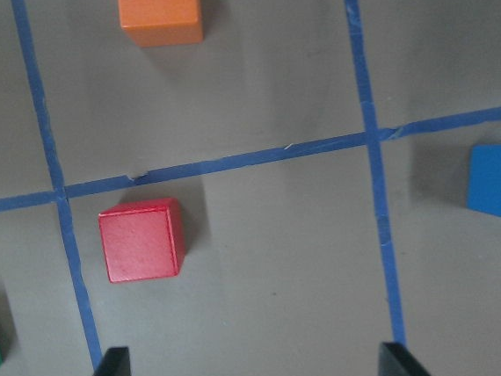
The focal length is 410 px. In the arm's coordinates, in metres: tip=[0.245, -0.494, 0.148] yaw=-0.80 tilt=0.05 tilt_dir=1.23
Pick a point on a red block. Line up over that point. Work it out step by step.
Red block: pixel (141, 232)
Where the gripper would land: (242, 266)
Offset right in the image ~ -0.067 m
Offset up in the image ~ 0.036 m
Image right, in the arm's axes = (cos(yaw), sin(yaw)) = (cos(-0.80), sin(-0.80)) = (0.697, -0.717)
Image up, in the arm's axes = (-sin(yaw), cos(yaw)) = (0.717, 0.697)
Move = offset right * image right + offset up * image up = -0.067 * (0.697, -0.717) + 0.036 * (0.717, 0.697) = (-0.021, 0.073) m
Goal = tip + move = (0.245, -0.494) + (-0.021, 0.073) = (0.224, -0.421) m
Length of the move = sqrt((-0.021)**2 + 0.073**2) = 0.076 m
Lined up already (within 0.02 m)? 0.076 >= 0.02, so no
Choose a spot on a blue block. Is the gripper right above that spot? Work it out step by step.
Blue block: pixel (484, 191)
Where the gripper would land: (242, 266)
Offset right in the image ~ 0.174 m
Offset up in the image ~ 0.057 m
Image right, in the arm's axes = (cos(yaw), sin(yaw)) = (cos(-0.80), sin(-0.80)) = (0.697, -0.717)
Image up, in the arm's axes = (-sin(yaw), cos(yaw)) = (0.717, 0.697)
Move = offset right * image right + offset up * image up = 0.174 * (0.697, -0.717) + 0.057 * (0.717, 0.697) = (0.162, -0.085) m
Goal = tip + move = (0.245, -0.494) + (0.162, -0.085) = (0.407, -0.579) m
Length of the move = sqrt(0.162**2 + (-0.085)**2) = 0.183 m
Lined up (within 0.02 m)? 0.183 >= 0.02, so no
